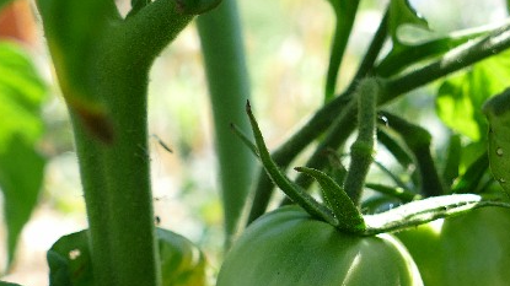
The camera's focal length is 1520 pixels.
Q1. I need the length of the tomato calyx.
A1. 64 mm

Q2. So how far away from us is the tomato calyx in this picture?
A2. 398 mm

